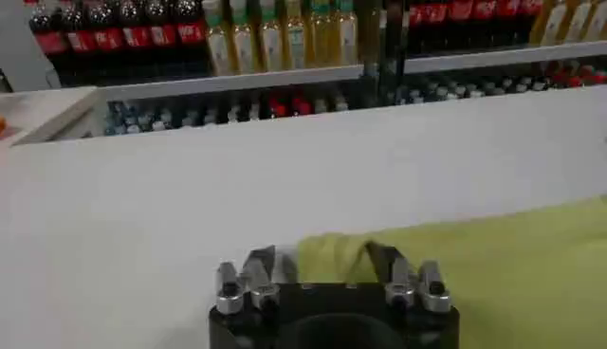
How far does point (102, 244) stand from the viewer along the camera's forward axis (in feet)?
0.82

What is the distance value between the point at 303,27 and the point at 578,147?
706 millimetres

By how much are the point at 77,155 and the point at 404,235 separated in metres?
0.39

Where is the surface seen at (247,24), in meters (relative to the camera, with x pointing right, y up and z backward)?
(-0.155, 0.415, -0.839)

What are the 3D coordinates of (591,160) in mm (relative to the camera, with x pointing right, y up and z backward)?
(293, 18, -318)

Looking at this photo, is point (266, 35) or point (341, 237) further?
point (266, 35)

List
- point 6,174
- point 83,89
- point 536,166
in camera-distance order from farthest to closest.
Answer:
point 83,89 > point 6,174 > point 536,166

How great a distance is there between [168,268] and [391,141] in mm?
273

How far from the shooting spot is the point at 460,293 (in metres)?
0.20

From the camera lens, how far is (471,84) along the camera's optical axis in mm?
1108

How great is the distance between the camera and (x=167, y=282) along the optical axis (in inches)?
8.51

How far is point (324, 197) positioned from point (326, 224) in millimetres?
36

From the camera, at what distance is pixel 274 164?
1.122ft

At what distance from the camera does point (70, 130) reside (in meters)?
0.56

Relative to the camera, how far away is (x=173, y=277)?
0.719 feet

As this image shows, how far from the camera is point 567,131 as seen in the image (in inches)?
14.69

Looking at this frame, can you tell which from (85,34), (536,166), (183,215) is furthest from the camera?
(85,34)

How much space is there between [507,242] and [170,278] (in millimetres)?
245

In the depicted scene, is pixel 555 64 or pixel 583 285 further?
pixel 555 64

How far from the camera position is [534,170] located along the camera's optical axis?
0.31 meters

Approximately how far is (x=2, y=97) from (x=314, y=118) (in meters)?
0.63

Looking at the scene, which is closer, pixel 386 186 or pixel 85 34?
pixel 386 186

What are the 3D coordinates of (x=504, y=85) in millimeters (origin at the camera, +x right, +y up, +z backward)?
(713, 331, -1109)
